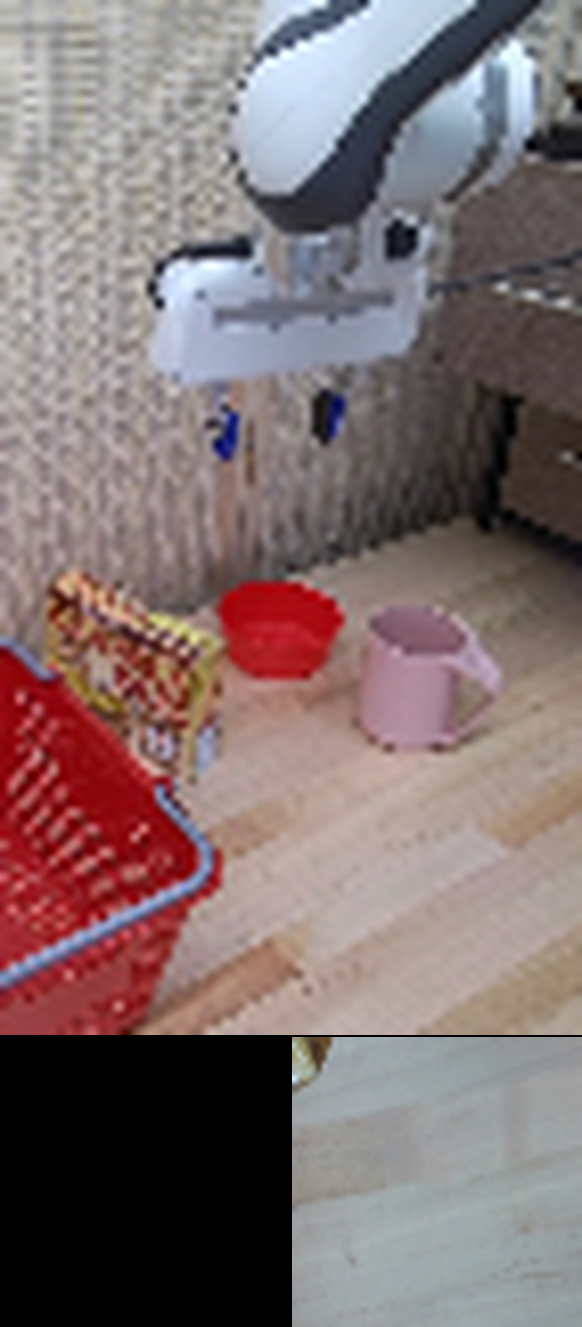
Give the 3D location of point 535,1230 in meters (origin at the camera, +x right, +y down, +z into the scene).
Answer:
(0.060, 0.022, 0.367)

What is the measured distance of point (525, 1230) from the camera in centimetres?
36.7

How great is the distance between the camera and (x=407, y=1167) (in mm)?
358

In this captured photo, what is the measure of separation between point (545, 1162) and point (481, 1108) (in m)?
0.04

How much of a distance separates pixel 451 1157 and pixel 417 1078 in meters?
0.04

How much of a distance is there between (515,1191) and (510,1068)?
0.186ft

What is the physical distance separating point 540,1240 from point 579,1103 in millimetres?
69

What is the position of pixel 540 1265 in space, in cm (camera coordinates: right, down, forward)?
(6.4, 3.9, 37.4)

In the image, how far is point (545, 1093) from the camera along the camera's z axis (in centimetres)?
33.8

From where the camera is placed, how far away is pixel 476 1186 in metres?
0.36

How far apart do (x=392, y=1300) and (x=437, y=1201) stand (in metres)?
0.06

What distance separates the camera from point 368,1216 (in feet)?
1.22

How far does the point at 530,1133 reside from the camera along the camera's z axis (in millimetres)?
346

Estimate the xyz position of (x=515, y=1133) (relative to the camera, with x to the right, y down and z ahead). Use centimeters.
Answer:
(4.5, -2.1, 34.7)

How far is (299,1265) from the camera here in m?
0.38

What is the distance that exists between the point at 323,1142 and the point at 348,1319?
0.304 feet

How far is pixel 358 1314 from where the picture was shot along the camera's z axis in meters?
0.39

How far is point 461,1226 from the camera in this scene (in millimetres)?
369
